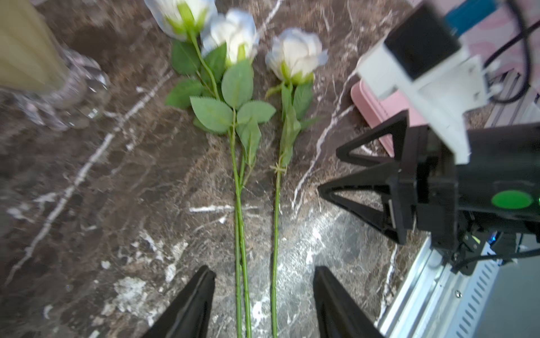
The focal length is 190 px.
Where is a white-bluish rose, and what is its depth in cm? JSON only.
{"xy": [297, 54], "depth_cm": 24.3}
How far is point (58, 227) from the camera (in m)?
0.21
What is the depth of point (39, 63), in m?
0.16
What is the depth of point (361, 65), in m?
0.13
